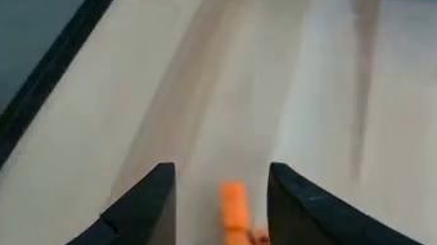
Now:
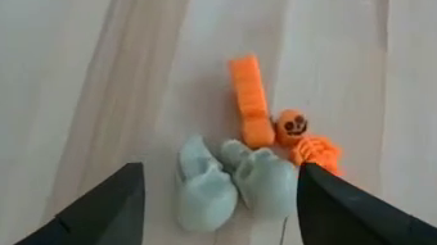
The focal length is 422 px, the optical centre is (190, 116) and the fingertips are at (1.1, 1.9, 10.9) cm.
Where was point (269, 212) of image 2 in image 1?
out of view
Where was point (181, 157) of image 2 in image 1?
out of view
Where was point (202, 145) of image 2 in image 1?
out of view
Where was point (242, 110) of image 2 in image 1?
[226, 225]
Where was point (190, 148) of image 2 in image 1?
out of view
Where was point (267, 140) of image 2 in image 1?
out of view
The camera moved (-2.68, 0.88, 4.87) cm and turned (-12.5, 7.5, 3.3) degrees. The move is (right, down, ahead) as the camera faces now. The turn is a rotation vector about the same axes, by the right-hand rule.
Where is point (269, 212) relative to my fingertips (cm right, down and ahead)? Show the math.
In image 1: out of view, so can't triangulate
Estimated depth ≈ 14.3 cm
Right of the camera = (x - centre x) · depth / focal length = (269 - 190) · 14.3 / 422 = 2.7 cm
Down from the camera = (y - centre y) · depth / focal length = (212 - 116) · 14.3 / 422 = 3.3 cm
From the fingertips = (right, down, depth) - fingertips = (2.7, 3.3, 14.3) - (1.1, 1.9, 10.9) = (1.6, 1.4, 3.4) cm
Between the fingers? no
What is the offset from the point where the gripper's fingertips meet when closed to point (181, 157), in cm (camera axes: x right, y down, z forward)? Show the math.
In image 1: out of view, so can't triangulate
Estimated depth ≈ 14.9 cm
Right of the camera = (x - centre x) · depth / focal length = (181 - 190) · 14.9 / 422 = -0.3 cm
Down from the camera = (y - centre y) · depth / focal length = (157 - 116) · 14.9 / 422 = 1.4 cm
From the fingertips = (right, down, depth) - fingertips = (-0.3, 1.4, 14.9) - (1.1, 1.9, 10.9) = (-1.4, -0.5, 4.0) cm
Between the fingers? no
